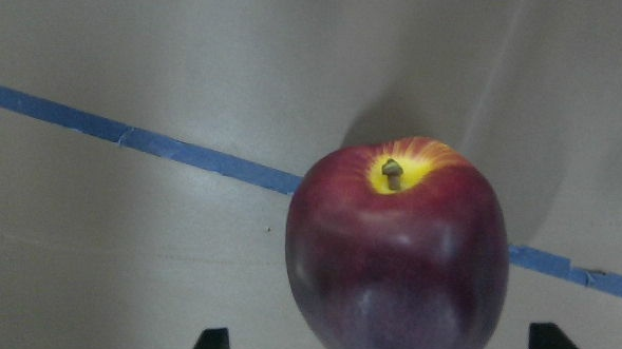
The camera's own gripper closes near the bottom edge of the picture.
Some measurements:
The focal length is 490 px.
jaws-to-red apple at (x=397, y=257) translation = 0 cm to the right, 3 cm up and 2 cm back
